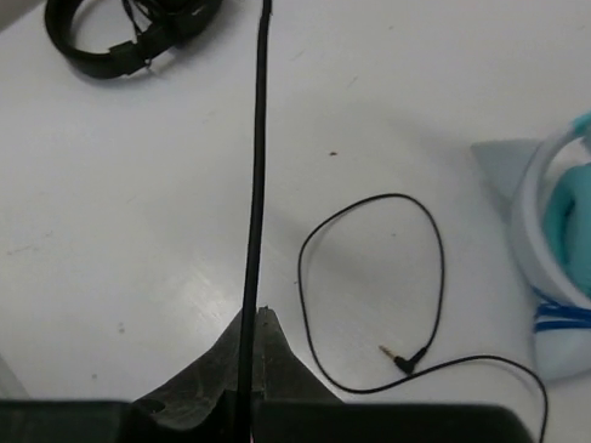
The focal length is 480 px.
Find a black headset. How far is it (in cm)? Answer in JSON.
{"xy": [180, 1], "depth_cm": 43.8}
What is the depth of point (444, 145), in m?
0.394
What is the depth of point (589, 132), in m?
0.325
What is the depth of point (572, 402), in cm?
30.1
